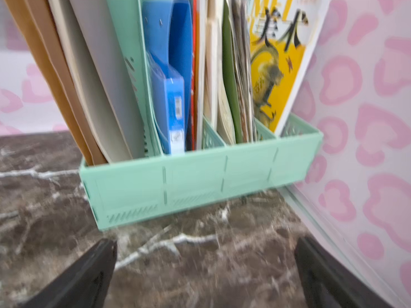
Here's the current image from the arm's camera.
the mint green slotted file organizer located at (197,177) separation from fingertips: 14.6 cm
